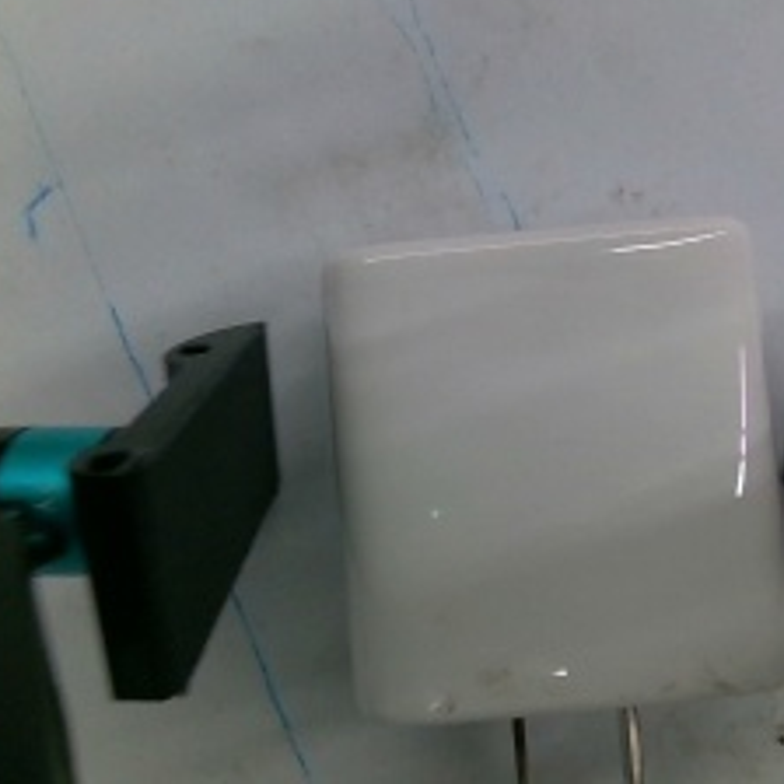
* **object width the white square charger block at 572,582:** 4.5 cm
* **the white square charger block at 572,582 camera depth:** 7.8 cm
